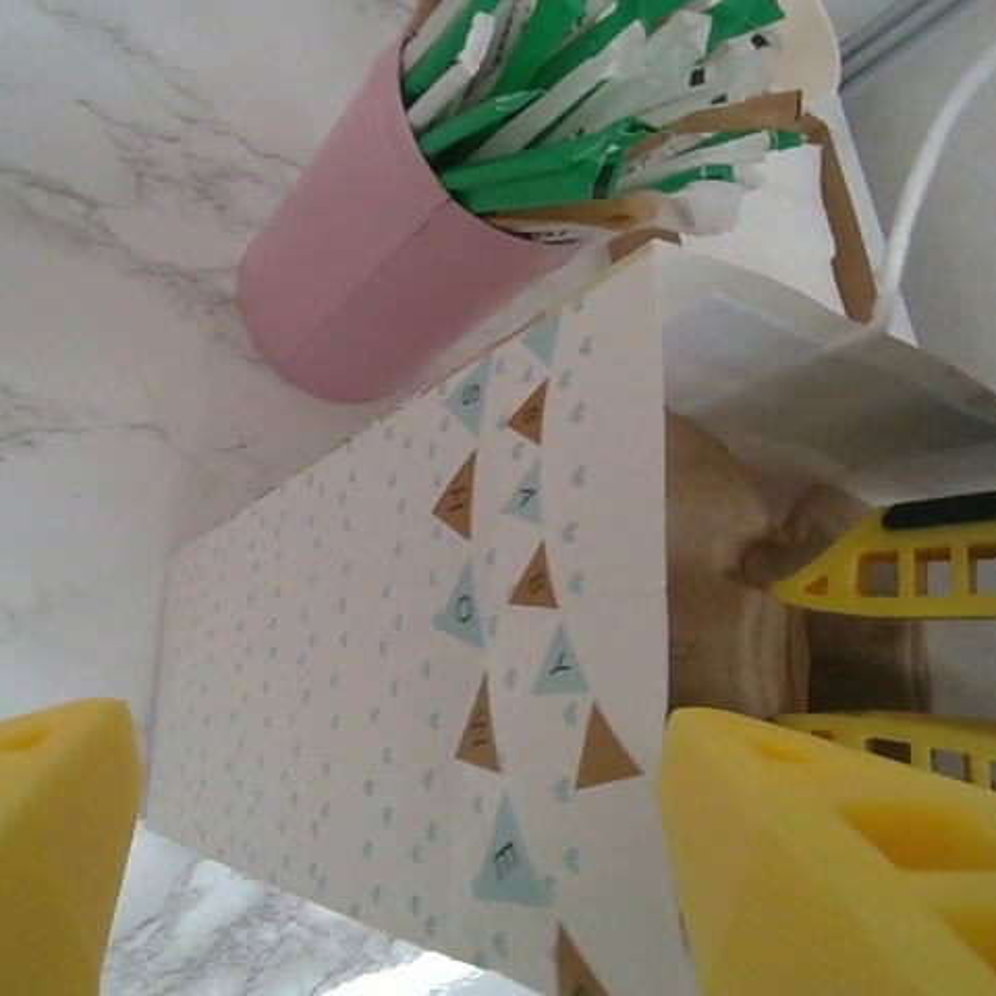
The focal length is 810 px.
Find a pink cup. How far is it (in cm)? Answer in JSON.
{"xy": [370, 270], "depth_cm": 31.2}
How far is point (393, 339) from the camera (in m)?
0.347
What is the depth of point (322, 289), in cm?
33.9
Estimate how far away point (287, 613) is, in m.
0.241
